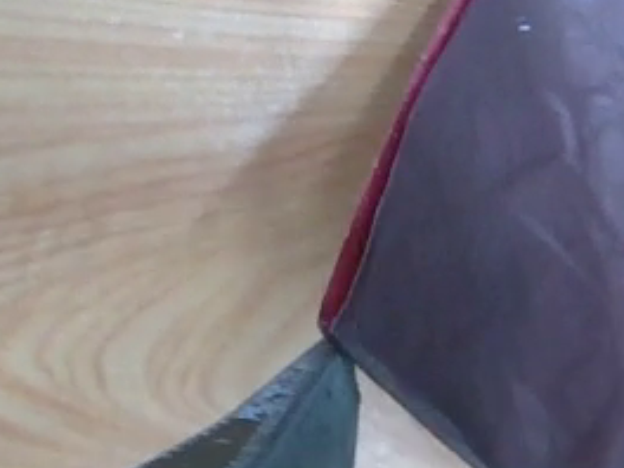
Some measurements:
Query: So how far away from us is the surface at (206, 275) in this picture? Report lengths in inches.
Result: I'd say 6.4 inches.
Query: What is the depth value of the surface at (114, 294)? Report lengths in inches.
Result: It's roughly 6.3 inches from the lens.
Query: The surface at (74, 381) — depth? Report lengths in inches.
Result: Maybe 6.3 inches.
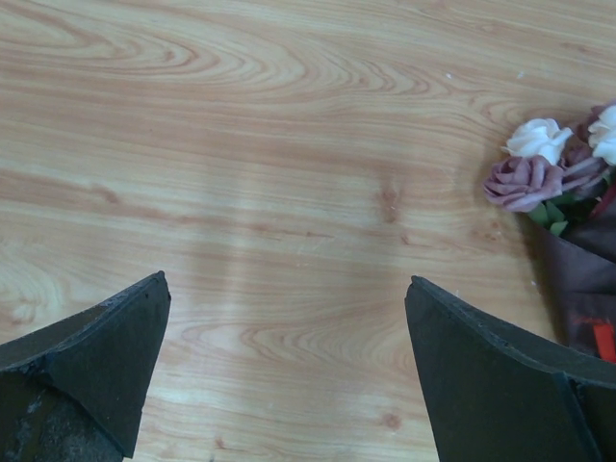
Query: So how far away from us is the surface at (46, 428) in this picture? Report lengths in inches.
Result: I'd say 2.8 inches.
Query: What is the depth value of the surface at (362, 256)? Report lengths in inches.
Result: It's roughly 12.8 inches from the lens.
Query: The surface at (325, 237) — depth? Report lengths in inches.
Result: Maybe 12.6 inches.
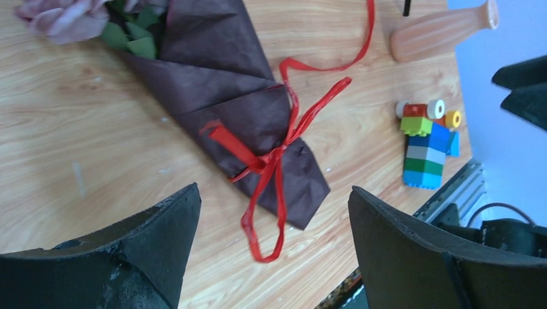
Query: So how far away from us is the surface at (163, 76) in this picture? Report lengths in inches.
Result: I'd say 7.3 inches.
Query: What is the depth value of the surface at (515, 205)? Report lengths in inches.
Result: It's roughly 26.0 inches from the lens.
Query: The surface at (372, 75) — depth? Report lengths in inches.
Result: Maybe 16.0 inches.
